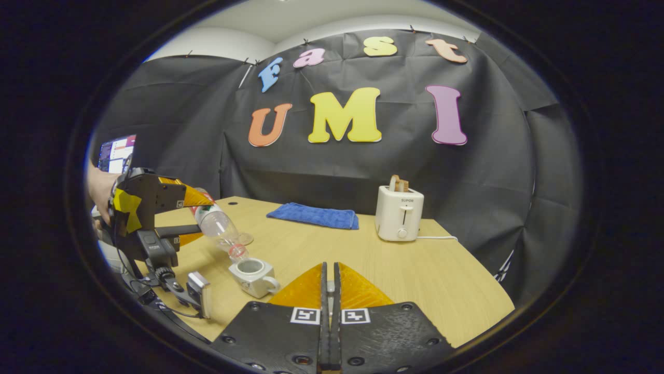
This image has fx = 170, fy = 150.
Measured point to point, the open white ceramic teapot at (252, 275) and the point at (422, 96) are 87.1 cm apart.
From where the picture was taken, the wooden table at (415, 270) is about 32.3 cm away.
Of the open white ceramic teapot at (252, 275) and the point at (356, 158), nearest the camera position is the open white ceramic teapot at (252, 275).
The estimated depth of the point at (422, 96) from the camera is 51.3 cm.
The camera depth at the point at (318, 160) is 80.9 cm.
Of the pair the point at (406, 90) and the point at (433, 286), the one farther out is the point at (406, 90).
